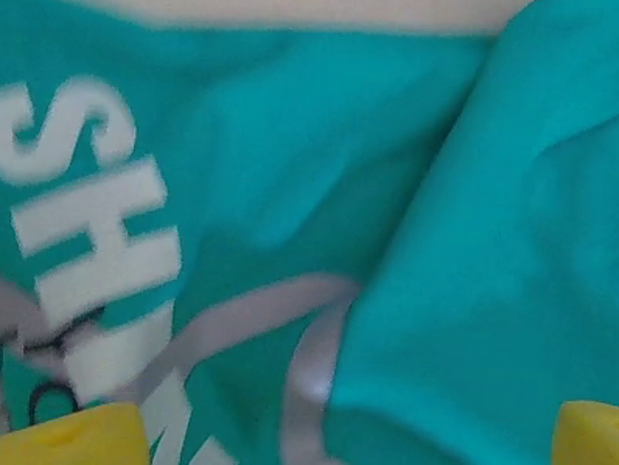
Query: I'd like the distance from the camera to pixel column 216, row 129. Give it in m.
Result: 0.178
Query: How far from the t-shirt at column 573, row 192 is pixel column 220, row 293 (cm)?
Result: 14.3
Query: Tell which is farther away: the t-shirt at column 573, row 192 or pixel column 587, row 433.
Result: t-shirt at column 573, row 192
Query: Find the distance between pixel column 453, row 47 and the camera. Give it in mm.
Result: 221
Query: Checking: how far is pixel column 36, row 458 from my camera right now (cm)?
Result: 7.7
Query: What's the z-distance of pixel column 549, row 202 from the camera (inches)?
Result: 8.8
